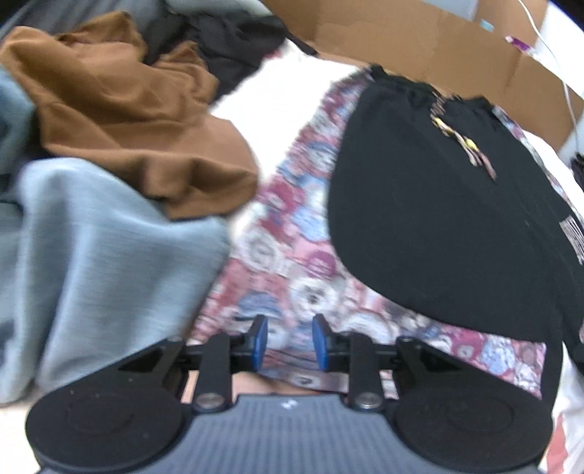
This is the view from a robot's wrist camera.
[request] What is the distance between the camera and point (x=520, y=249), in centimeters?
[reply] 22.4 cm.
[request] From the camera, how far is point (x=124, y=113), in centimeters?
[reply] Approximately 18.3 cm.
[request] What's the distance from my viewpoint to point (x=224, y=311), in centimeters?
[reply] About 18.0 cm.
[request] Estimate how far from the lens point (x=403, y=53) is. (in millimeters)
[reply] Maybe 468 mm.
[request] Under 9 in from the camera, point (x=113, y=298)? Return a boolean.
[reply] true
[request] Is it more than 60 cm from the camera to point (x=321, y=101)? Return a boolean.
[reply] false
